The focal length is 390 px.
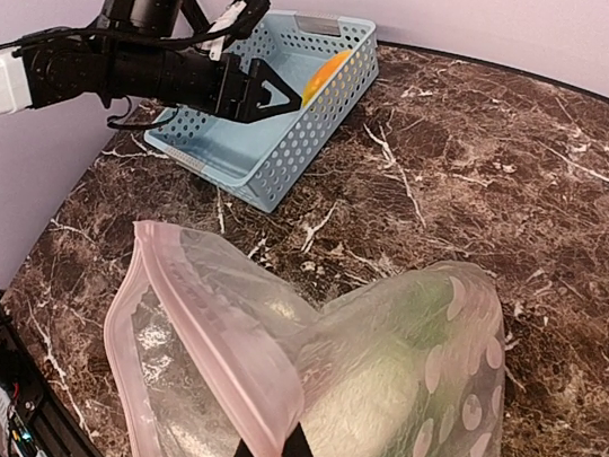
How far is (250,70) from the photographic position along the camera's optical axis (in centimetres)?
36.0

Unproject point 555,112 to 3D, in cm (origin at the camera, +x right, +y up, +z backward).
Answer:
(32.9, 14.8, -41.6)

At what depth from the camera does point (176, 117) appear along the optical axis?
513 mm

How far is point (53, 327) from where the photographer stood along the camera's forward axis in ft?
1.573

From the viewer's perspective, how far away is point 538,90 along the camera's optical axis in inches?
17.19

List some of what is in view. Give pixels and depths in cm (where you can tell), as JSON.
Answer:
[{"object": "pink zipper", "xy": [217, 328]}, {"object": "basket", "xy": [294, 147], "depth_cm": 43.1}]

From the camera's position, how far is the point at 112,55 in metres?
0.288

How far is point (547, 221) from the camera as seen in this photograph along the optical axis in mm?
359

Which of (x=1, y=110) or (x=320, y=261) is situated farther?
(x=320, y=261)

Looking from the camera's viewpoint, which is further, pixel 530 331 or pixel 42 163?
pixel 42 163

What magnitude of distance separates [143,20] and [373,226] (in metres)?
0.311

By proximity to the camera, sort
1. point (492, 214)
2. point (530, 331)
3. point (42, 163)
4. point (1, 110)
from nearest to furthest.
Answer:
point (1, 110) → point (530, 331) → point (492, 214) → point (42, 163)

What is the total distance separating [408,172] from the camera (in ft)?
1.438

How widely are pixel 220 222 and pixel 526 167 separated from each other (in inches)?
14.93

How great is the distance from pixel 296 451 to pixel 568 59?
57.5 cm

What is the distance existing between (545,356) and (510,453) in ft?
0.309

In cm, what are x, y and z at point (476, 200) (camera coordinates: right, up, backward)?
(18.9, 3.0, -39.6)

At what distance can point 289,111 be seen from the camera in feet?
1.331
